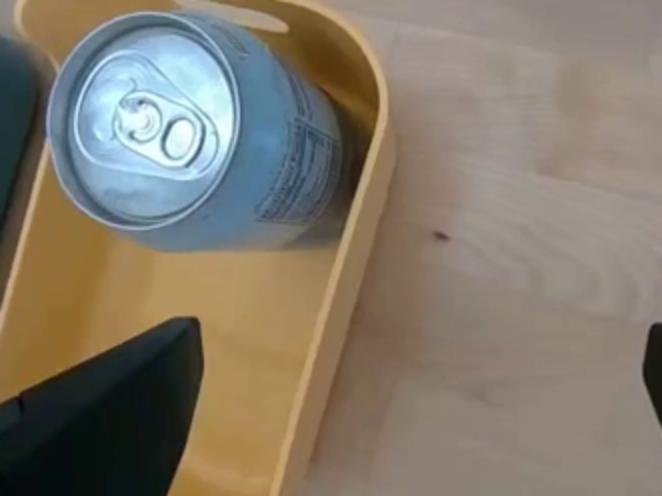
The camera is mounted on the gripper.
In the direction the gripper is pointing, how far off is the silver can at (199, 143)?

2 in

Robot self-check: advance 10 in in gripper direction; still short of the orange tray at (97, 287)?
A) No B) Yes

A

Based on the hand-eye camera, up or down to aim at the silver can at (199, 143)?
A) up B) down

A

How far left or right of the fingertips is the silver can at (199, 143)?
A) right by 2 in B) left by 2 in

B

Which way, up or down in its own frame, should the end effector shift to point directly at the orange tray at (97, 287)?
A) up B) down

B

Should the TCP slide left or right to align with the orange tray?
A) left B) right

A

